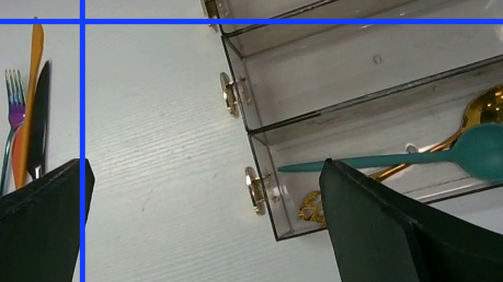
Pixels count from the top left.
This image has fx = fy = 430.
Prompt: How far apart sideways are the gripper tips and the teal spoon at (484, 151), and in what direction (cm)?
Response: That's 19.9 cm right.

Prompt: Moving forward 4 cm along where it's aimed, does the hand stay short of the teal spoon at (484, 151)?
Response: Yes.

